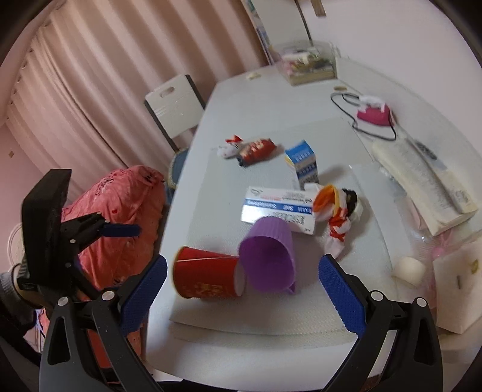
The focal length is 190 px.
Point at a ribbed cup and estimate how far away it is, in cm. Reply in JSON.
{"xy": [268, 256], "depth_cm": 22.0}
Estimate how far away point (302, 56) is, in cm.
51.5
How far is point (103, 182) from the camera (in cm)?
124.5
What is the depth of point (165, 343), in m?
0.21
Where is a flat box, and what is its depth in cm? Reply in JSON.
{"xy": [277, 208], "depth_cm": 25.2}
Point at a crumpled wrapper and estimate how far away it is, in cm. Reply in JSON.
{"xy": [334, 211], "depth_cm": 18.6}
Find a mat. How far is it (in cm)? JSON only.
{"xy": [211, 187], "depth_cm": 38.1}
